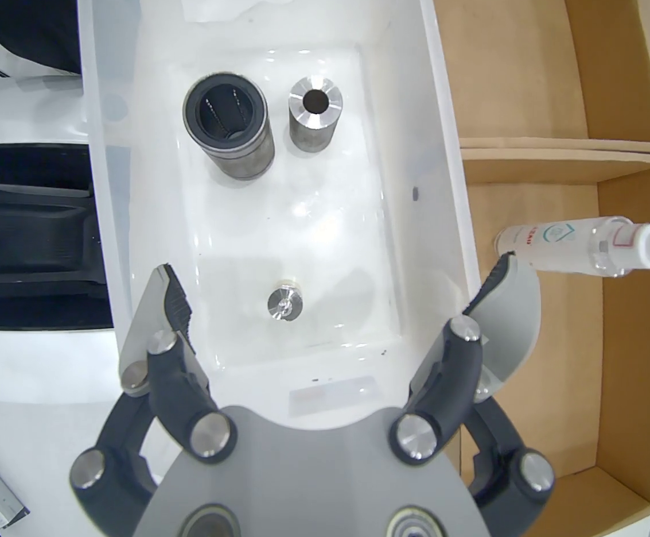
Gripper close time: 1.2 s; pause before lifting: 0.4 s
[request] please estimate depth for the point at 104,246
[reply] 13.1 centimetres.
[request] Which is closer to the camera if you compare the point at 560,2 and the wide dark sleeve seen at 230,123?
[reply] The wide dark sleeve seen at 230,123.
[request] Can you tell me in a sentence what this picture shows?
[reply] A gripper is held over a white bin with a few metal parts in it, next to a cardboard box with a bottle inside.
[request] The point at 335,224 further away than the smaller silver bushing seen at 315,114?
[reply] Yep.
[request] Quick one: depth of the point at 182,132?
[reply] 21.9 centimetres.
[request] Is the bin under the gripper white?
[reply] Yes, it's white.
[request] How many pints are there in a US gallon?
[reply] 8 pints
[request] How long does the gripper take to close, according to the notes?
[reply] The gripper takes 1.2 s to close.
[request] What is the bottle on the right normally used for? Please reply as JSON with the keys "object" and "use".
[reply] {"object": "bottle", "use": "holding liquid"}
